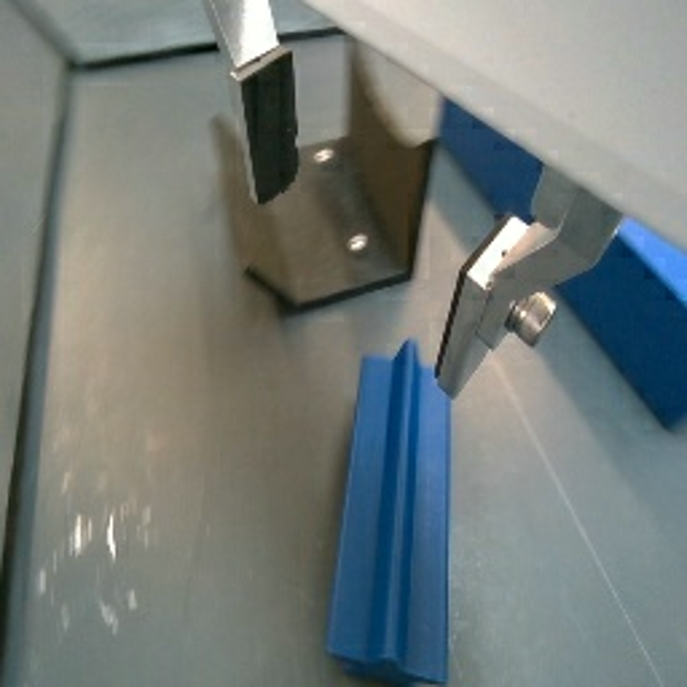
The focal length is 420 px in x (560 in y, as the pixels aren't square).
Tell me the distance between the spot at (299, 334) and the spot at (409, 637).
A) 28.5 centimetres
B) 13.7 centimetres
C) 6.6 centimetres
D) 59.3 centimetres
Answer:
B
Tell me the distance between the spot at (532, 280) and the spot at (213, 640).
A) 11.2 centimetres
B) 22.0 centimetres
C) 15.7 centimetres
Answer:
C
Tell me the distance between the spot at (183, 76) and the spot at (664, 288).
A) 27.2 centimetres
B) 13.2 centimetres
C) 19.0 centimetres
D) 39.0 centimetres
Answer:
D
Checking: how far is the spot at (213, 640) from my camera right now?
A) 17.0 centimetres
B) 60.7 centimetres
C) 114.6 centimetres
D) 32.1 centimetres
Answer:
A
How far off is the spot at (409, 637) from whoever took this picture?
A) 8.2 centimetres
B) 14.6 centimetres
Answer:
B
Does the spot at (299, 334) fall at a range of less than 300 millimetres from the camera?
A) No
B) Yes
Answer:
B
